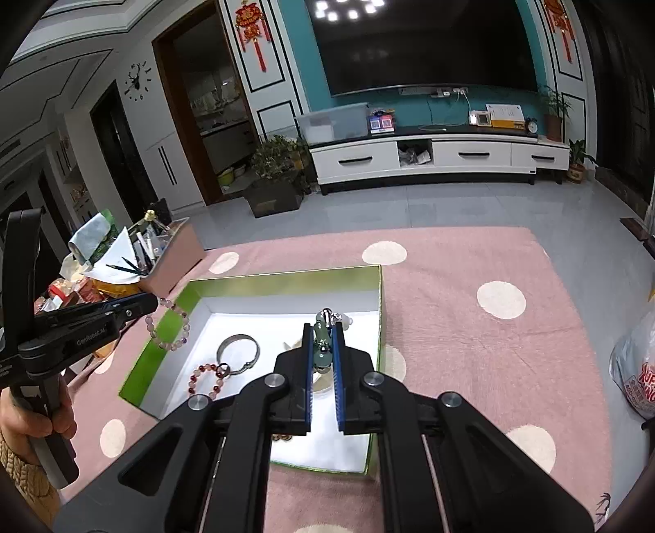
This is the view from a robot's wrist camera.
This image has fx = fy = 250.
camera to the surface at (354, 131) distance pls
5.0 ft
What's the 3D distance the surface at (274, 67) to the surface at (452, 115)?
4.7 ft
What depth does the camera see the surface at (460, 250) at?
1.2 ft
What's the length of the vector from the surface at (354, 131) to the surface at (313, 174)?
1.7 ft
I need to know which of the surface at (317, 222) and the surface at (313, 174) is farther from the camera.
the surface at (313, 174)
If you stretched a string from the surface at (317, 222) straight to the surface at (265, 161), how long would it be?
2.4 ft
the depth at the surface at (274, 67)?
5.0 ft
